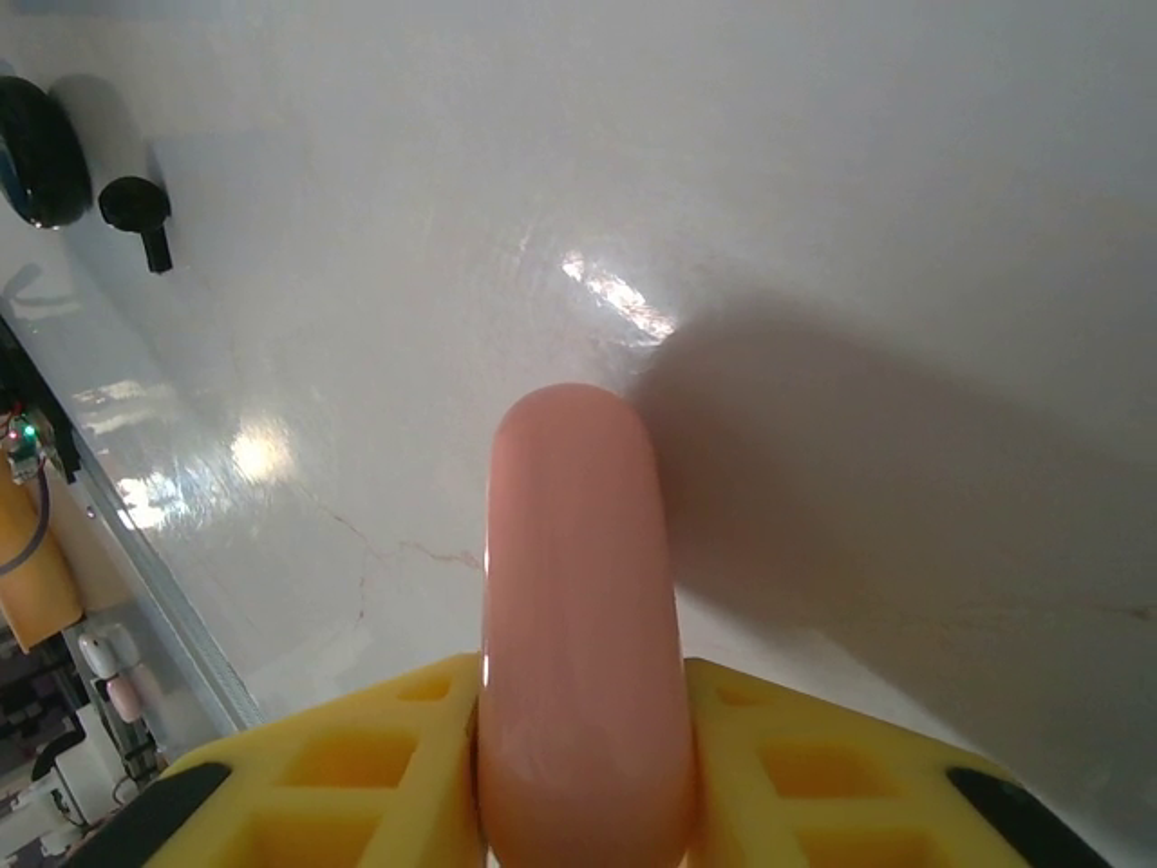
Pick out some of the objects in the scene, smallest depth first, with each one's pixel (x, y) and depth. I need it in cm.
black knob: [136, 205]; 19.7 cm
black round object: [44, 174]; 23.4 cm

